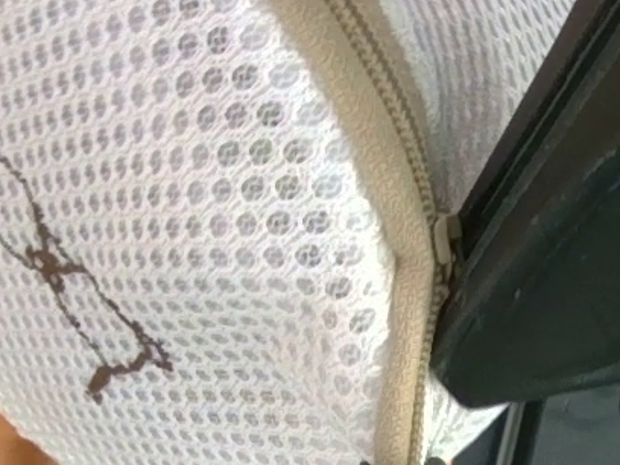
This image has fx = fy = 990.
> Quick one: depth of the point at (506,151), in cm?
~11.5 cm
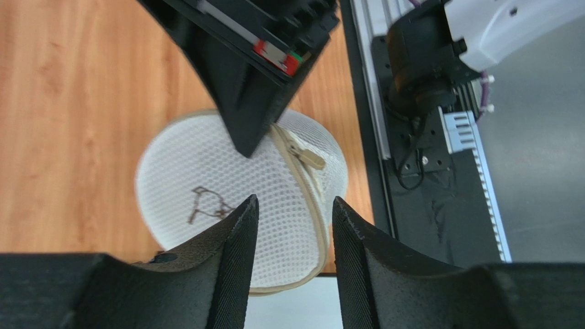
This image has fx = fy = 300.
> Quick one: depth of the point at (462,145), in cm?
~38.4 cm
